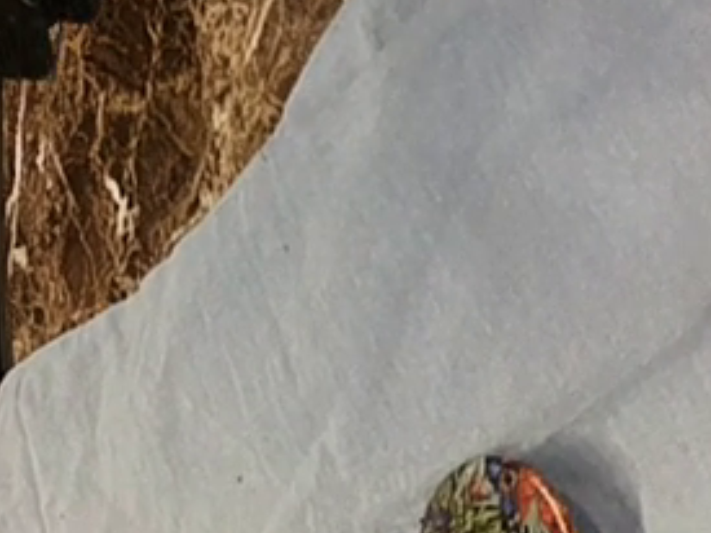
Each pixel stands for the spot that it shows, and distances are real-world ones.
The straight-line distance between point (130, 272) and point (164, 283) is 36 mm.
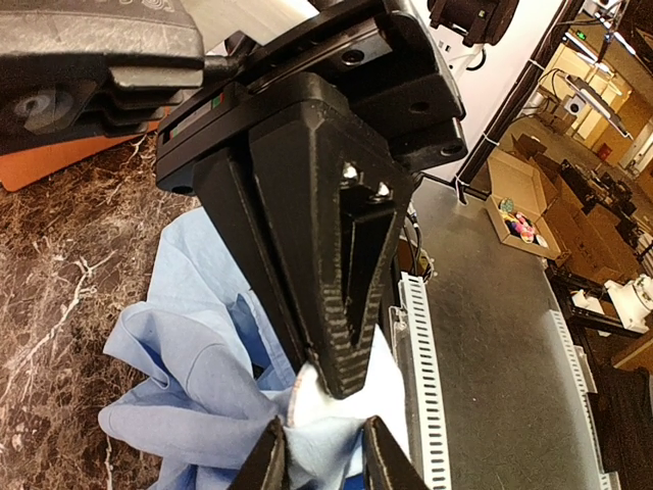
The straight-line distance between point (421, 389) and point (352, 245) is 350 mm.
